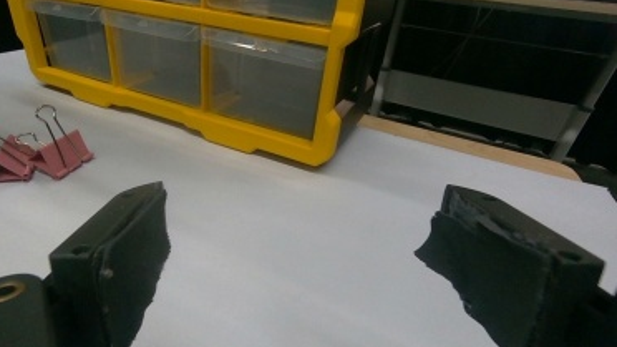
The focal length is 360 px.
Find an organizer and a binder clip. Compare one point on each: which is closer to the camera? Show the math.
Organizer: pixel (218, 57), depth ≈ 32.8 cm
Binder clip: pixel (58, 156), depth ≈ 29.4 cm
Comparison: 29.4 < 32.8
Closer to the camera: binder clip
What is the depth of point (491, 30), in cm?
140.4
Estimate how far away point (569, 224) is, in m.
0.29
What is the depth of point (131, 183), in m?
0.29
